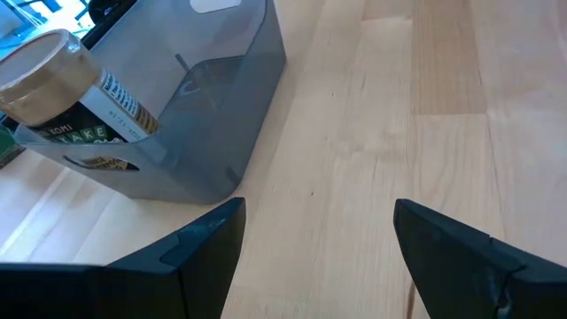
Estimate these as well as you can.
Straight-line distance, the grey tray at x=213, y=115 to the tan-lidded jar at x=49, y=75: 8.7 centimetres.
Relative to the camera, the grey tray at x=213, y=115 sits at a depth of 17.3 centimetres.
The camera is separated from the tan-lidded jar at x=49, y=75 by 15.1 centimetres.
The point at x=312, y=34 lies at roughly 30.2 centimetres from the camera.
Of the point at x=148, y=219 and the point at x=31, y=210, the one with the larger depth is the point at x=31, y=210.
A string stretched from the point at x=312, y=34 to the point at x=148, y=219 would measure 23.8 centimetres.
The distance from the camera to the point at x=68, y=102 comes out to 16.1 centimetres.
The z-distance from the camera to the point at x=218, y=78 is 30.0 centimetres.
